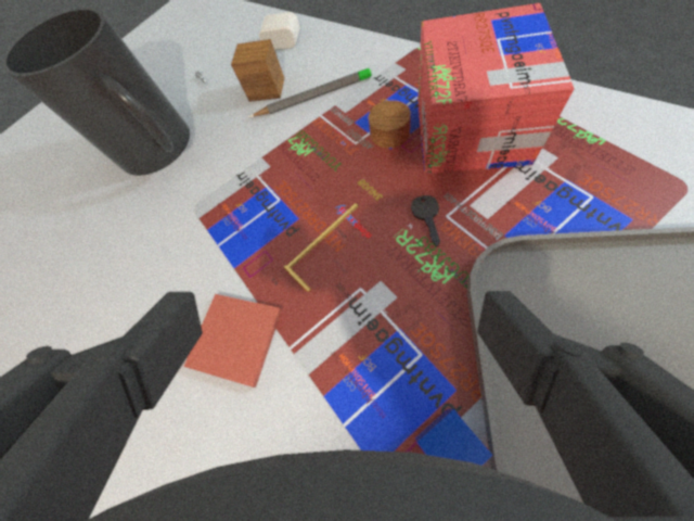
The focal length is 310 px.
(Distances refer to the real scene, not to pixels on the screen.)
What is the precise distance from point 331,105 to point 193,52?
0.229 m

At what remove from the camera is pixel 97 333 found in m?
0.252

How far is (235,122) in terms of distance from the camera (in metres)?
0.334

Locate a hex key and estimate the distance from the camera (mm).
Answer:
(311, 246), 250 mm

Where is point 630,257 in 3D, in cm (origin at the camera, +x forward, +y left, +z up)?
(20.8, -18.9, 0.2)

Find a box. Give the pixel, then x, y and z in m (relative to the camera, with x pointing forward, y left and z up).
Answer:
[489, 89], at (0.201, -0.092, 0.110)

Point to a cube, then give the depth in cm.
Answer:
[452,440], 16.2 cm

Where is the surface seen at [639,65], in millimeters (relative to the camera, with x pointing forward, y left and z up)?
(1352, -1266, 843)

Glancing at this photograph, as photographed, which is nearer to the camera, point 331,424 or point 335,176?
point 331,424

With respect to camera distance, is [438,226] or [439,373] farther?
[438,226]

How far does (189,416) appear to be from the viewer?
21.4 cm

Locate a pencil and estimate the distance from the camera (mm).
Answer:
[315,92], 323 mm

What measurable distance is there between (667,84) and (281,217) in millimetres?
1847

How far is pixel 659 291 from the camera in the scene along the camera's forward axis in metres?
0.197

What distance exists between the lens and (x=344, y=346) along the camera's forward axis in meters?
0.216

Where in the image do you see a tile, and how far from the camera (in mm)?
(234, 340), 225 mm

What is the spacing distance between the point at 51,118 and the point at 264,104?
0.287m

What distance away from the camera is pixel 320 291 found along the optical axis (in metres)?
0.236

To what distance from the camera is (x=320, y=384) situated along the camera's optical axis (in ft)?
0.683

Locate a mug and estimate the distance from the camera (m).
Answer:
[88, 96], 0.245 m

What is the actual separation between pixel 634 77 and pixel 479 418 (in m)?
1.838

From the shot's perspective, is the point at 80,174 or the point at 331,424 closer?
the point at 331,424

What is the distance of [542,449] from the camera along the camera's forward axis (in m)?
0.173
